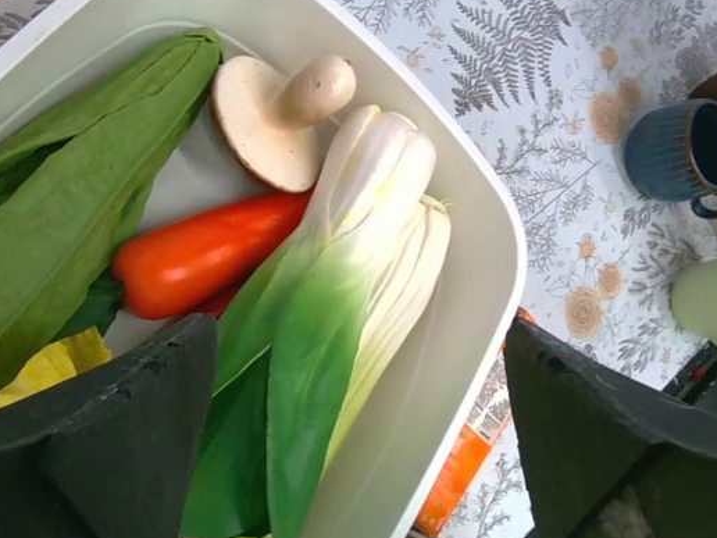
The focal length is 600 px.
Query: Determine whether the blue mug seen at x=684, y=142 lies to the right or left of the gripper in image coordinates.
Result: Right.
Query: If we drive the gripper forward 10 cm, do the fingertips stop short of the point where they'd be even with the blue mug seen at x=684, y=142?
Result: Yes.
